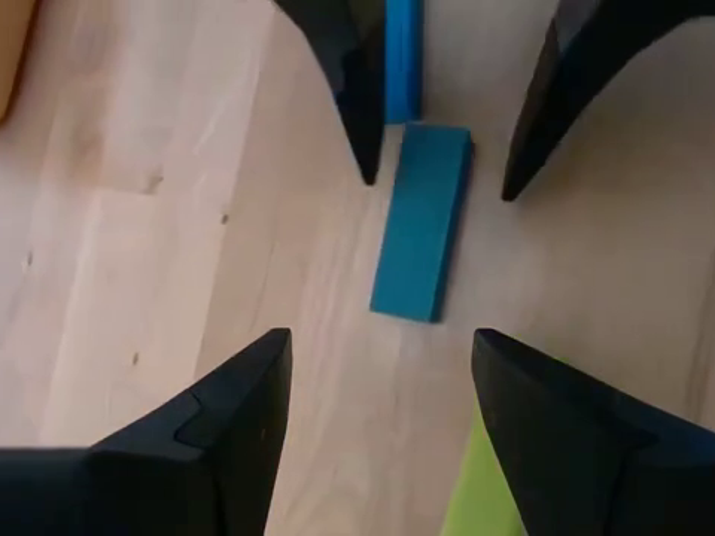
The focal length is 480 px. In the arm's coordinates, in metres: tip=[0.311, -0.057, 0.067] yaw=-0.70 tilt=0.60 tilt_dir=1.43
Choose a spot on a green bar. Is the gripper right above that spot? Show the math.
Green bar: at (487, 484)
Going straight down, the gripper lands at: (435, 352)
Gap right in the picture ≈ 0.018 m
Gap up in the picture ≈ -0.044 m
Picture right, in the arm's axes = (cos(yaw), sin(yaw)) = (cos(-0.70), sin(-0.70)) = (0.765, -0.644)
Picture up, in the arm's axes = (-sin(yaw), cos(yaw)) = (0.644, 0.765)
Move = gap right · picture right + gap up · picture up = 0.018 · (0.765, -0.644) + (-0.044) · (0.644, 0.765) = (-0.015, -0.045) m
Goal = tip + move = (0.311, -0.057) + (-0.015, -0.045) = (0.296, -0.102) m
Length of the move = √((-0.015)² + (-0.045)²) = 0.047 m
Lined up (within 0.02 m)? 0.047 ≥ 0.02, so no
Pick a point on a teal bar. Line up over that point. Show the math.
Teal bar: at (420, 224)
Going straight down, the gripper lands at: (435, 352)
Gap right in the picture ≈ -0.002 m
Gap up in the picture ≈ 0.047 m
Picture right, in the arm's axes = (cos(yaw), sin(yaw)) = (cos(-0.70), sin(-0.70)) = (0.765, -0.644)
Picture up, in the arm's axes = (-sin(yaw), cos(yaw)) = (0.644, 0.765)
Move = gap right · picture right + gap up · picture up = -0.002 · (0.765, -0.644) + 0.047 · (0.644, 0.765) = (0.029, 0.037) m
Goal = tip + move = (0.311, -0.057) + (0.029, 0.037) = (0.340, -0.020) m
Length of the move = √(0.029² + 0.037²) = 0.047 m
Lined up to begin with (within 0.02 m)? 0.047 ≥ 0.02, so no
